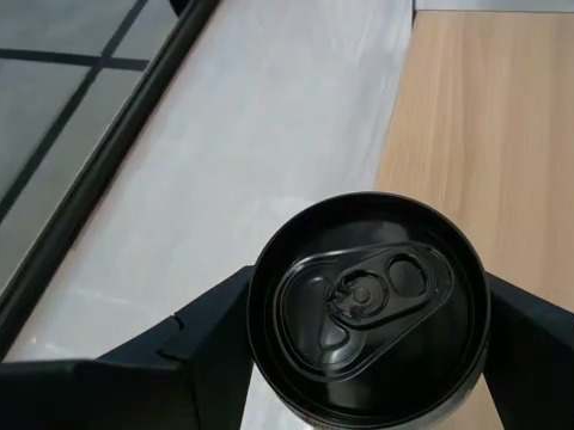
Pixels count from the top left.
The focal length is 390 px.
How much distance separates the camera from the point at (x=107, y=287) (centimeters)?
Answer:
About 34.9 centimeters
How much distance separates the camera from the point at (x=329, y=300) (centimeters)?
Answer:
About 8.5 centimeters
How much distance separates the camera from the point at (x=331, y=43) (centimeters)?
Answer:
About 42.9 centimeters
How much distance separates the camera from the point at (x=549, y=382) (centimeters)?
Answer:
About 6.4 centimeters
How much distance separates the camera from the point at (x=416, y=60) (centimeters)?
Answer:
About 31.7 centimeters
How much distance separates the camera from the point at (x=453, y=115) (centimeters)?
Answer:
About 27.7 centimeters
